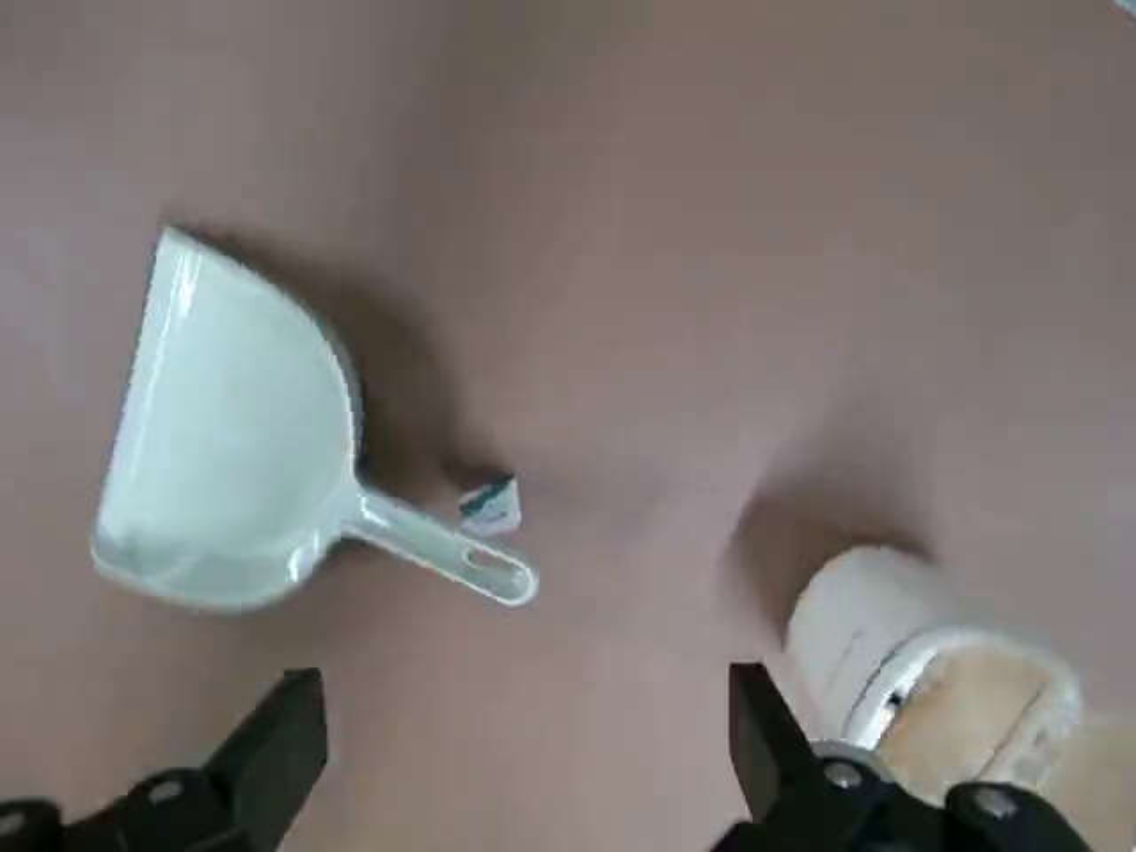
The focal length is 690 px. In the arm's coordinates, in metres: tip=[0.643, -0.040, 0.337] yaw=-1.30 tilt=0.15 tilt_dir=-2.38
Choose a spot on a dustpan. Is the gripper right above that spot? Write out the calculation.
Dustpan: at (231, 492)
Going straight down, the gripper lands at: (525, 392)
Gap right in the picture: about -0.205 m
Gap up in the picture: about -0.066 m
Picture right, in the arm's axes = (cos(yaw), sin(yaw)) = (cos(-1.30), sin(-1.30)) = (0.267, -0.964)
Picture up, in the arm's axes = (-sin(yaw), cos(yaw)) = (0.964, 0.267)
Move = gap right * picture right + gap up * picture up = -0.205 * (0.267, -0.964) + (-0.066) * (0.964, 0.267) = (-0.118, 0.180) m
Target = tip + move = (0.643, -0.040) + (-0.118, 0.180) = (0.525, 0.140) m
Distance to move = sqrt((-0.118)^2 + 0.180^2) = 0.215 m
Lined up (within 0.02 m)? 0.215 >= 0.02, so no
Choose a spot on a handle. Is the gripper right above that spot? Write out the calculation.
Handle: at (387, 524)
Going straight down, the gripper lands at: (525, 392)
Gap right in the picture: about -0.090 m
Gap up in the picture: about -0.075 m
Picture right, in the arm's axes = (cos(yaw), sin(yaw)) = (cos(-1.30), sin(-1.30)) = (0.267, -0.964)
Picture up, in the arm's axes = (-sin(yaw), cos(yaw)) = (0.964, 0.267)
Move = gap right * picture right + gap up * picture up = -0.090 * (0.267, -0.964) + (-0.075) * (0.964, 0.267) = (-0.096, 0.067) m
Target = tip + move = (0.643, -0.040) + (-0.096, 0.067) = (0.547, 0.027) m
Distance to move = sqrt((-0.096)^2 + 0.067^2) = 0.117 m
Lined up (within 0.02 m)? 0.117 >= 0.02, so no
